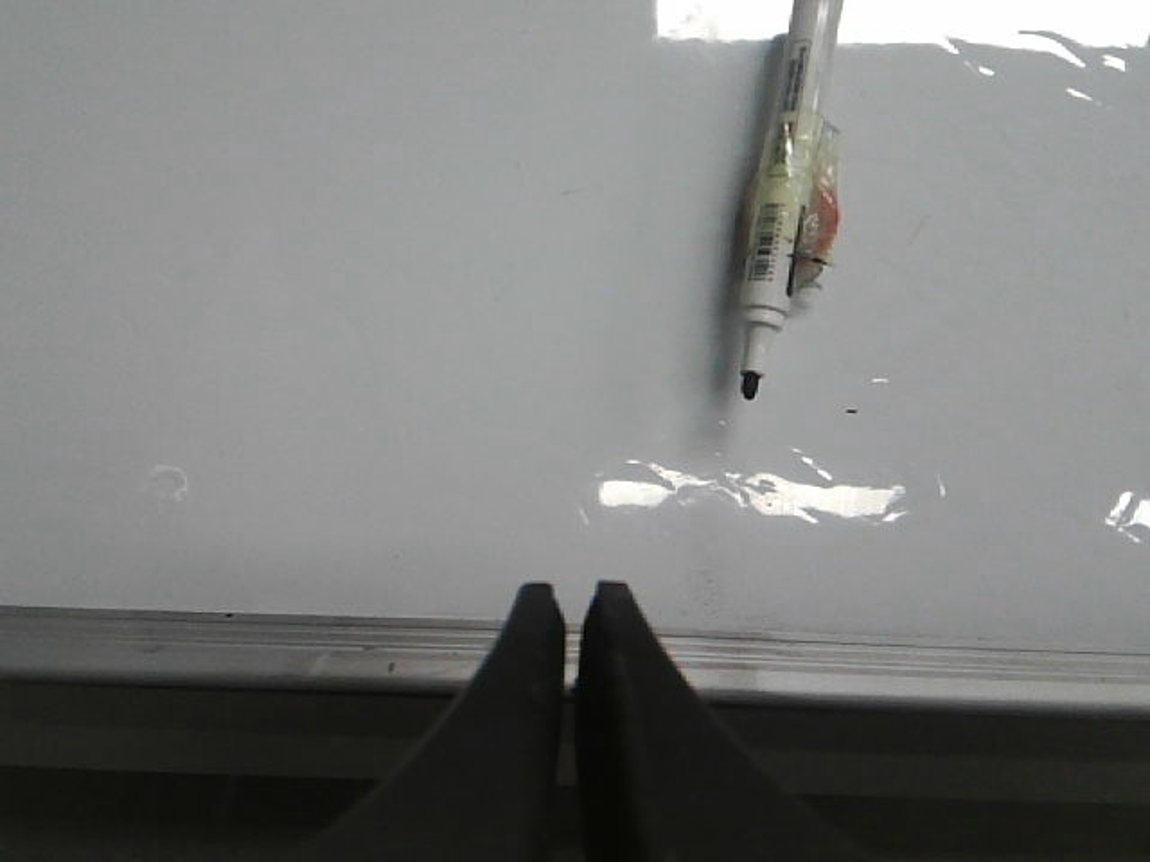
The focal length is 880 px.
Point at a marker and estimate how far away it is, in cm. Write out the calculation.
Position in the image: (780, 198)
Edges: (755, 193), (808, 202)
Size in pixels = √((808 - 755)² + (202 - 193)²) = 54 px
Real size ≈ 1.5 cm
Depth = focal length × real size / size in pixels = 880 × 1.5 / 54 = 24.4 cm
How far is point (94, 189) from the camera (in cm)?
27.2
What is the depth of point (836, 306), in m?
0.282
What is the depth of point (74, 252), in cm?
26.9
